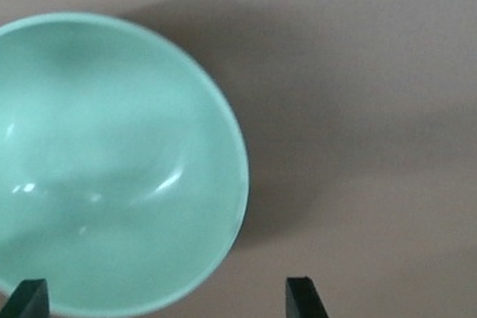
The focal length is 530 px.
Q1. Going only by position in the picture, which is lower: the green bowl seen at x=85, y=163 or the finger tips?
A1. The finger tips are lower in the picture.

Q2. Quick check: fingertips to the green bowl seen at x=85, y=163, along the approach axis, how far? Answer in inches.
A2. Looks like 4.0in.

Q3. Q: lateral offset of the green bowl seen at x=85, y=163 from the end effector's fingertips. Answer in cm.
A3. About 4.6cm to the left.

